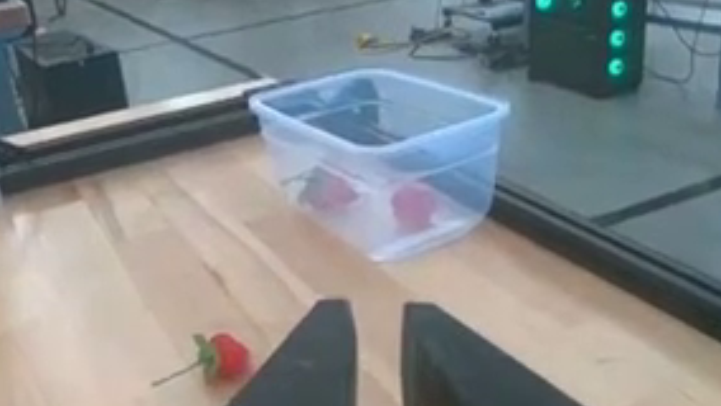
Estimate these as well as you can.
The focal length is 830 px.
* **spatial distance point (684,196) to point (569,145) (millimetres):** 528
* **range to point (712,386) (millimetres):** 412
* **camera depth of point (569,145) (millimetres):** 2988
